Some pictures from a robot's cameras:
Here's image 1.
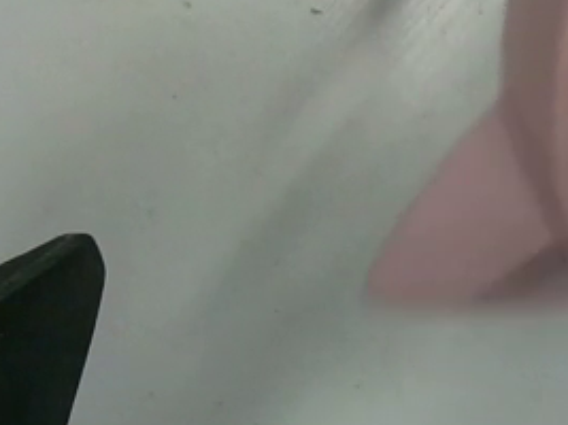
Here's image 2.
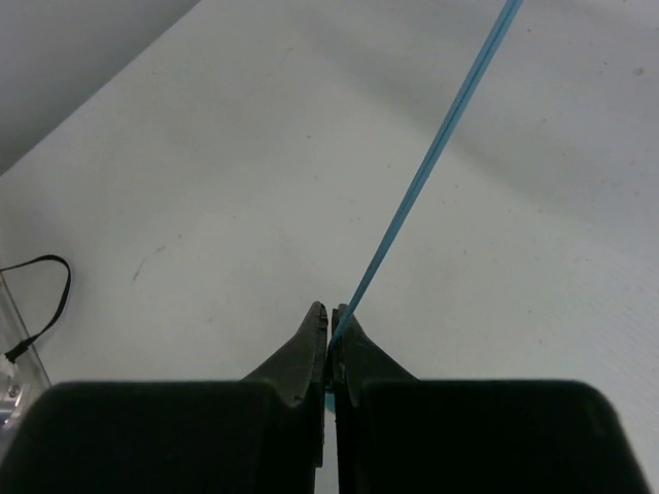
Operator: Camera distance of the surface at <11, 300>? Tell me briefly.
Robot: Roughly 40.2 cm.
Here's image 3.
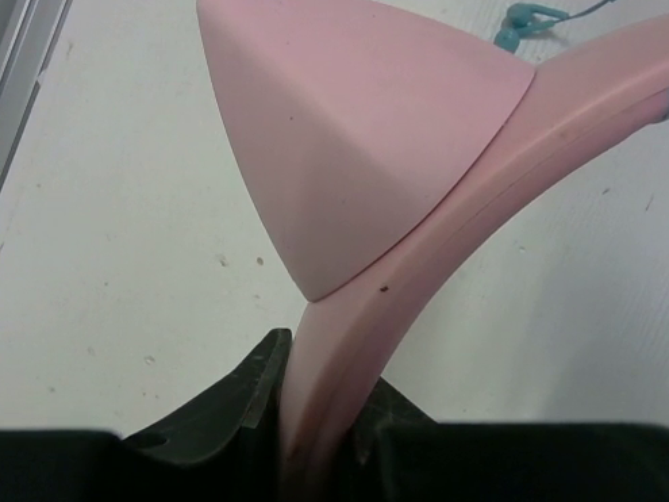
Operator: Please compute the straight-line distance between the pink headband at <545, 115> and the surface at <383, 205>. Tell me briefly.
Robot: Somewhere around 2.6 cm.
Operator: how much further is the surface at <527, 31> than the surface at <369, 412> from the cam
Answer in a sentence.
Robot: It's 25.9 cm farther away.
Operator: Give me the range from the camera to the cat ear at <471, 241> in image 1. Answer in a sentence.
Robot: I'd say 33.8 cm.
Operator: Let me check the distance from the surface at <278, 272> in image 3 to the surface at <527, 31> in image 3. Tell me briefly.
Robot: About 22.4 cm.
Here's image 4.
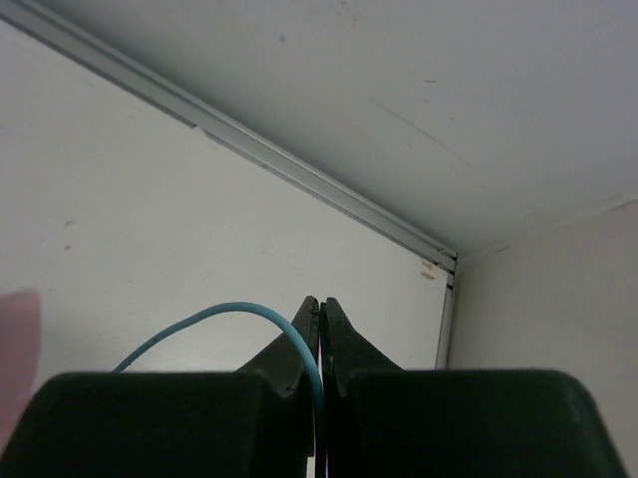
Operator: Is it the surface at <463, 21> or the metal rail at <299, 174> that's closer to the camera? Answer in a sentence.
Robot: The surface at <463, 21> is in front.
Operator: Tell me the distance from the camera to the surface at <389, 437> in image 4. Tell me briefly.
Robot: 3.1 cm, roughly.
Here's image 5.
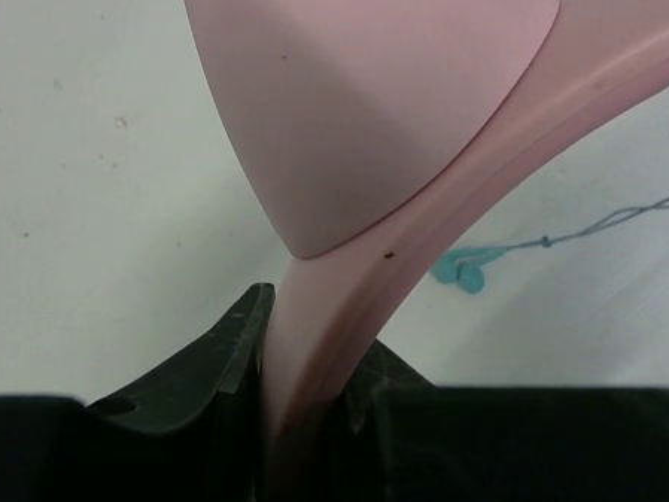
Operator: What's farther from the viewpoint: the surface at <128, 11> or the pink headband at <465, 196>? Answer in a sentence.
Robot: I'd go with the surface at <128, 11>.
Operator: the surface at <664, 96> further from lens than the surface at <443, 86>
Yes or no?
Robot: Yes
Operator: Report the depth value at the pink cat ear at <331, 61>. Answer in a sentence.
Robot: That's 7.2 cm.
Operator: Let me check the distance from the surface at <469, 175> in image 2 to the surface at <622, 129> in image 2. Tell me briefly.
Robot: Close to 11.8 cm.
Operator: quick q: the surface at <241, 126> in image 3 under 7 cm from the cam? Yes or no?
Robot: No
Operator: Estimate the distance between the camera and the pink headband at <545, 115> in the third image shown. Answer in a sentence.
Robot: It's 7.6 cm away.
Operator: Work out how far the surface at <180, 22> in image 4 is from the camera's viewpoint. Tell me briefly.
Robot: Somewhere near 46.6 cm.
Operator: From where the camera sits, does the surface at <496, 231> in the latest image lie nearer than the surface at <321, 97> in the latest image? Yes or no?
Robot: No
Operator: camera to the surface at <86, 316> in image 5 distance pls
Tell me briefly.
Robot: Roughly 37.6 cm.
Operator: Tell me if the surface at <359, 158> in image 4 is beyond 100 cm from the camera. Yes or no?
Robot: No
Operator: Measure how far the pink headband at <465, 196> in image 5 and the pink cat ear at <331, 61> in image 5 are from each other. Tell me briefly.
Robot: 2.4 cm or so.
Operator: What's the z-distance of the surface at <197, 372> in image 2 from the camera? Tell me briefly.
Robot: Roughly 32.1 cm.
